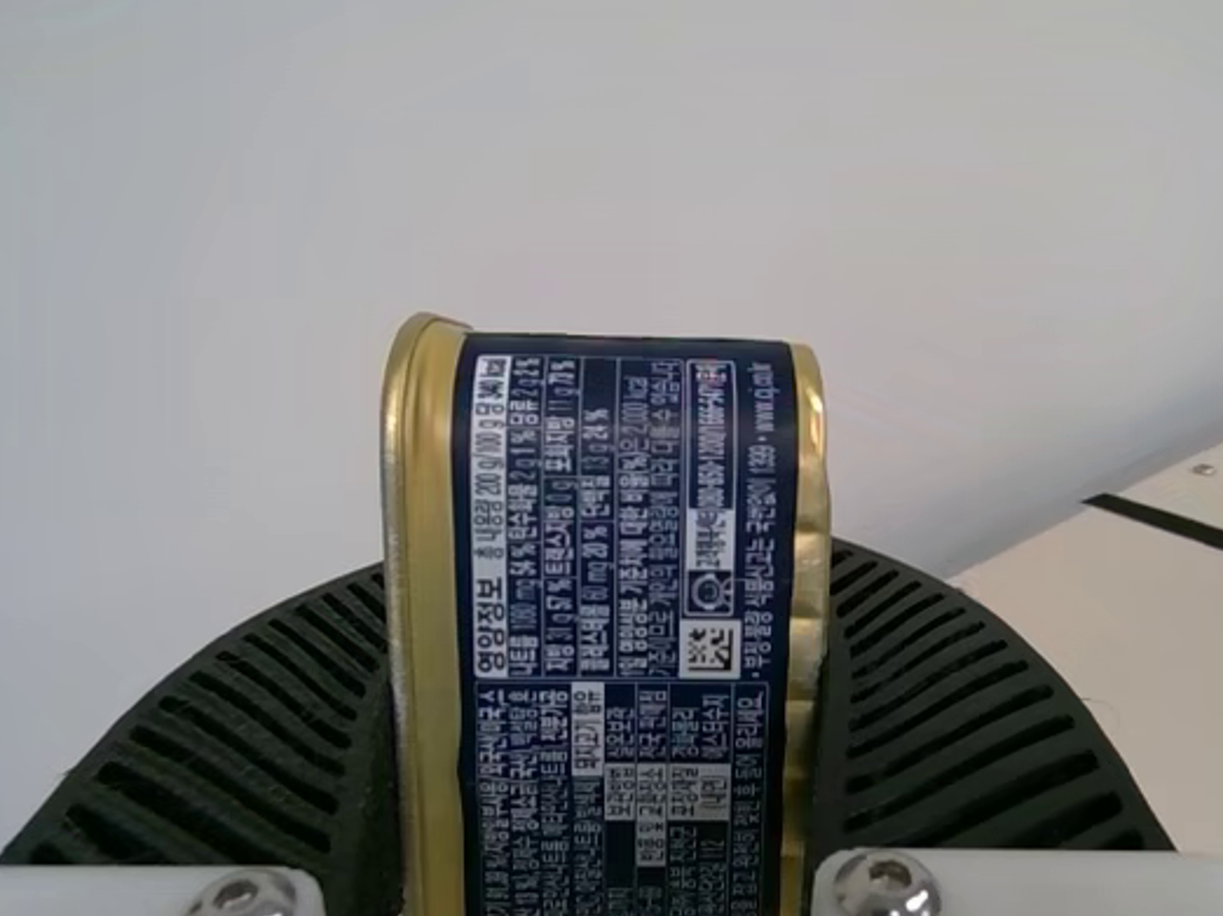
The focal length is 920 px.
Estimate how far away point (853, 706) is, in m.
0.10
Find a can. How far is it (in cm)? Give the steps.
Position in the image: (610, 502)
Edges: (394, 686), (817, 667)
Span in the image = √((817 - 394)² + (686 - 667)²) = 423 px
Real span ≈ 4.6 cm
Depth = focal length × real span / span in the image = 920 × 4.6 / 423 = 10.0 cm
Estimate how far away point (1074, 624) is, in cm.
51.5
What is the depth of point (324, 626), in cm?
10.9
